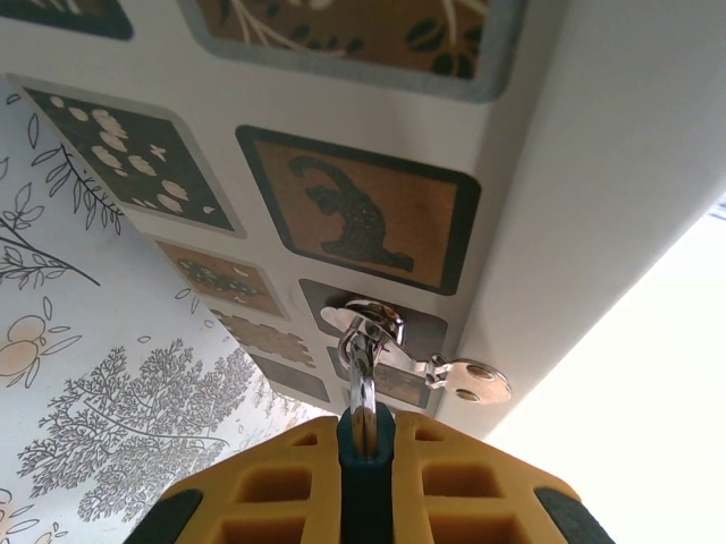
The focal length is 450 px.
Seen from the camera, of pixel (251,428) and pixel (171,312) the further one is pixel (251,428).
The distance between the lens and pixel (57,476) is 13.8 centimetres.
The image puts pixel (133,340) at a depth of 14.3 centimetres.
The camera sees pixel (90,490) at a depth of 15.5 centimetres.
As the crow flies, pixel (203,417) to pixel (133,340) is 7.9 centimetres.
The camera's distance to pixel (600,119) comes out to 4.1 centimetres.
The camera's distance to pixel (203,417) comes out to 20.8 centimetres.
